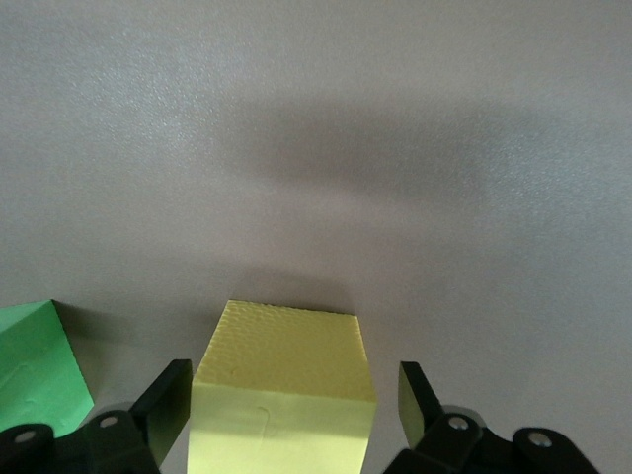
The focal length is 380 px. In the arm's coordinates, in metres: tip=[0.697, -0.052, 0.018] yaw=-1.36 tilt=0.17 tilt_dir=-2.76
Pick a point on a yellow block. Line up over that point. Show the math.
Yellow block: pixel (281, 389)
Where the gripper would land: (295, 385)
Gap right in the image ≈ -0.002 m
Gap up in the image ≈ 0.023 m
Image right, in the arm's axes = (cos(yaw), sin(yaw)) = (cos(-1.36), sin(-1.36)) = (0.209, -0.978)
Image up, in the arm's axes = (-sin(yaw), cos(yaw)) = (0.978, 0.209)
Move = gap right * image right + gap up * image up = -0.002 * (0.209, -0.978) + 0.023 * (0.978, 0.209) = (0.022, 0.007) m
Goal = tip + move = (0.697, -0.052) + (0.022, 0.007) = (0.719, -0.045) m
Length of the move = sqrt(0.022^2 + 0.007^2) = 0.023 m
Lined up before the move (within 0.02 m)? 0.023 >= 0.02, so no
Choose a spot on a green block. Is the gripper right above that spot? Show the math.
Green block: pixel (39, 367)
Where the gripper would land: (295, 385)
Gap right in the image ≈ -0.109 m
Gap up in the image ≈ 0.010 m
Image right, in the arm's axes = (cos(yaw), sin(yaw)) = (cos(-1.36), sin(-1.36)) = (0.209, -0.978)
Image up, in the arm's axes = (-sin(yaw), cos(yaw)) = (0.978, 0.209)
Move = gap right * image right + gap up * image up = -0.109 * (0.209, -0.978) + 0.010 * (0.978, 0.209) = (-0.013, 0.109) m
Goal = tip + move = (0.697, -0.052) + (-0.013, 0.109) = (0.684, 0.057) m
Length of the move = sqrt((-0.013)^2 + 0.109^2) = 0.110 m
Lined up (within 0.02 m)? 0.110 >= 0.02, so no
